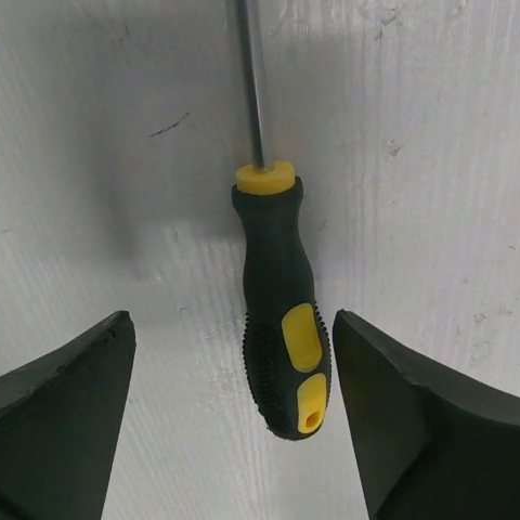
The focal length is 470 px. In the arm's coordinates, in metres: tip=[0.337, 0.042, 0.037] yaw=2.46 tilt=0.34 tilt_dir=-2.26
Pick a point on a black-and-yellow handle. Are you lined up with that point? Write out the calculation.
Black-and-yellow handle: pixel (284, 346)
Where the gripper would land: (235, 283)
Gap right in the picture ≈ 0.015 m
Gap up in the picture ≈ -0.006 m
Picture right, in the arm's axes = (cos(yaw), sin(yaw)) = (cos(2.46), sin(2.46)) = (-0.777, 0.630)
Picture up, in the arm's axes = (-sin(yaw), cos(yaw)) = (-0.630, -0.777)
Move = gap right × picture right + gap up × picture up = 0.015 × (-0.777, 0.630) + (-0.006) × (-0.630, -0.777) = (-0.008, 0.014) m
Target = tip + move = (0.337, 0.042) + (-0.008, 0.014) = (0.329, 0.056) m
Distance to move = √((-0.008)² + 0.014²) = 0.016 m
Lined up (within 0.02 m)? 0.016 < 0.02, so yes
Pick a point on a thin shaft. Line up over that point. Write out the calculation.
Thin shaft: pixel (249, 22)
Where the gripper would land: (235, 283)
Gap right in the picture ≈ 0.004 m
Gap up in the picture ≈ 0.083 m
Picture right, in the arm's axes = (cos(yaw), sin(yaw)) = (cos(2.46), sin(2.46)) = (-0.777, 0.630)
Picture up, in the arm's axes = (-sin(yaw), cos(yaw)) = (-0.630, -0.777)
Move = gap right × picture right + gap up × picture up = 0.004 × (-0.777, 0.630) + 0.083 × (-0.630, -0.777) = (-0.055, -0.062) m
Target = tip + move = (0.337, 0.042) + (-0.055, -0.062) = (0.282, -0.020) m
Distance to move = √((-0.055)² + (-0.062)²) = 0.083 m
Lined up before moving (within 0.02 m)? 0.083 ≥ 0.02, so no
